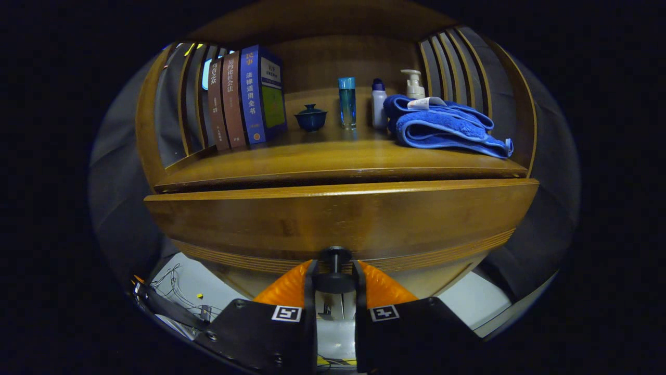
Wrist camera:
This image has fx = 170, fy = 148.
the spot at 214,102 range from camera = 8.7in
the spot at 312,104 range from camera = 12.3in
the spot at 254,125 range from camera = 10.7in
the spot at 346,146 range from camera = 7.6in
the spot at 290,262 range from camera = 5.6in
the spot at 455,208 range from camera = 4.4in
